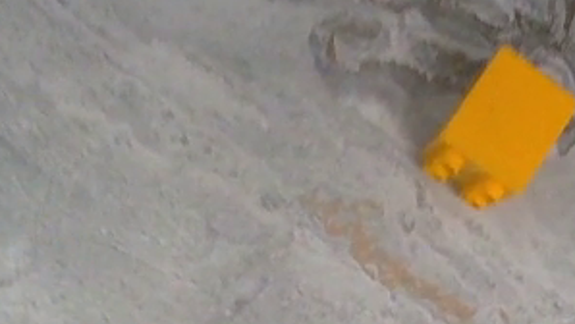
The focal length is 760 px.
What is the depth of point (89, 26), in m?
0.257
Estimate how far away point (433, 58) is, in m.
0.273
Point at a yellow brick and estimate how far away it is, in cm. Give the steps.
Location: (500, 135)
Edge pixels: (459, 191), (543, 75)
Size in the image = sqrt((543 - 459)**2 + (191 - 75)**2) = 143 px
Actual size ~ 4.8 cm
Depth = focal length * actual size / size in the image = 760 * 4.8 / 143 = 25.5 cm
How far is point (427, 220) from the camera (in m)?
0.265
